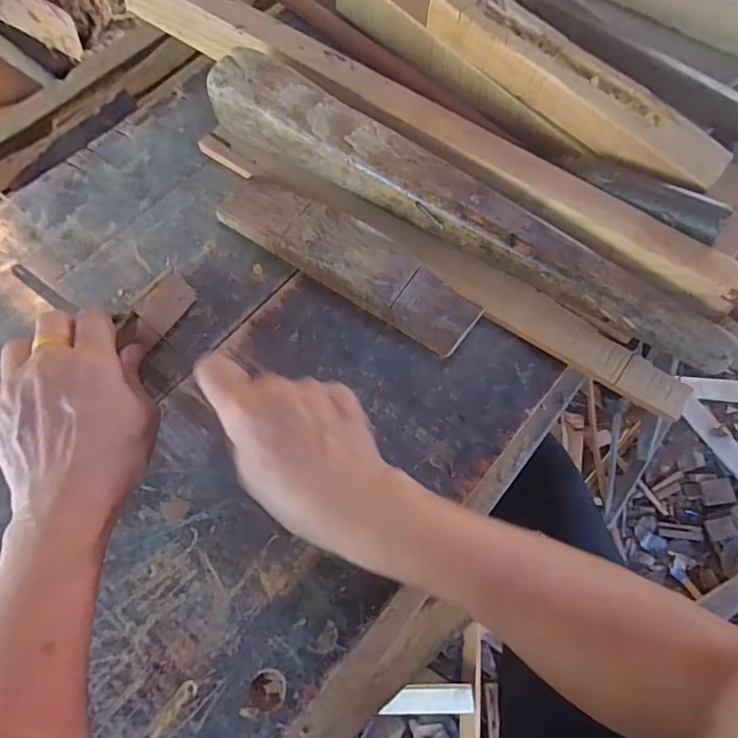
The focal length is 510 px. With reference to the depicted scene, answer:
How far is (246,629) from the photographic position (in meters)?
0.312

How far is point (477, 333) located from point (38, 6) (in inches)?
66.53

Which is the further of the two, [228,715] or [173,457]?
[173,457]

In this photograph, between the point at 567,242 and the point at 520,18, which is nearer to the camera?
the point at 567,242

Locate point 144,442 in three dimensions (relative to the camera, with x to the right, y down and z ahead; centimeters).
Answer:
(-12.8, 4.2, 30.2)

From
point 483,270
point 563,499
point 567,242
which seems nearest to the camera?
point 567,242

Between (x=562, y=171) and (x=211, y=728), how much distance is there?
16.53 inches

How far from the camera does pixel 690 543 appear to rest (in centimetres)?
95.0

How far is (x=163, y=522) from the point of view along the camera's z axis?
33.4 cm

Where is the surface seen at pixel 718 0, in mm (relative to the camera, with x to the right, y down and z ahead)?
(318, -335, 438)

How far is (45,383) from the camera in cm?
28.8

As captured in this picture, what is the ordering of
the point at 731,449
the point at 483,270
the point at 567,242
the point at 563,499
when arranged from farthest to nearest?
the point at 731,449 > the point at 563,499 > the point at 483,270 > the point at 567,242

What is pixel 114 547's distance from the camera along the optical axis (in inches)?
13.03

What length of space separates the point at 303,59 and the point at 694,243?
329mm

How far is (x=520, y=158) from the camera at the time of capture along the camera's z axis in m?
0.371

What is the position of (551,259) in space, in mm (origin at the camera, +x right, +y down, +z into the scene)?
(121, -73, 331)

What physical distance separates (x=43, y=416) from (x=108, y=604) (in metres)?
0.123

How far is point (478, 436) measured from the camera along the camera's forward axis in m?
0.346

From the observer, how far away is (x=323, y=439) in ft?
0.887

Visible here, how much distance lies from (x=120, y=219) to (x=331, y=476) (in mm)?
288

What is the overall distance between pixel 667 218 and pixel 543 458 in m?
0.292

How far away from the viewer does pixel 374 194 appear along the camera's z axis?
14.69 inches

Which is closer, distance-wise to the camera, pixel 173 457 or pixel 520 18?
pixel 173 457
